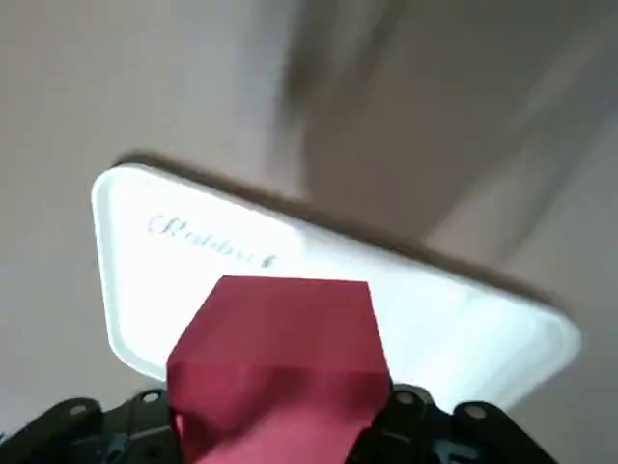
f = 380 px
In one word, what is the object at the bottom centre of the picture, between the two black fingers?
Block
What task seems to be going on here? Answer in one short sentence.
A gripper seems to be moving a red block to or from a white tray.
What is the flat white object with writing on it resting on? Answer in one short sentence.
It is resting on a plain greyish surface.
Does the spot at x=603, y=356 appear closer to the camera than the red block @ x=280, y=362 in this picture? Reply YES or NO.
NO
